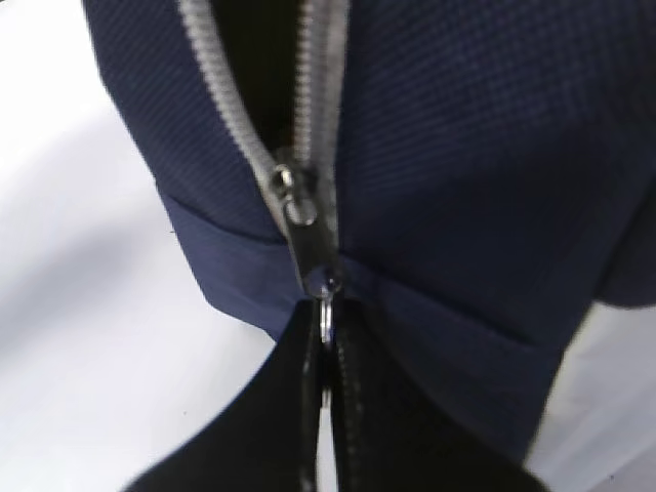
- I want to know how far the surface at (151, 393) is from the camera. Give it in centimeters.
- 21 cm
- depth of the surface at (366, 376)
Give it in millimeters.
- 83 mm
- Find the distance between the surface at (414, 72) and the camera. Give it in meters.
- 0.07 m
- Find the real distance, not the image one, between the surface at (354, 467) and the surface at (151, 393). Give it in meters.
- 0.17 m
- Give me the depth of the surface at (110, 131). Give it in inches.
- 13 in
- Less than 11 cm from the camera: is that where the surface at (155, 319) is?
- no
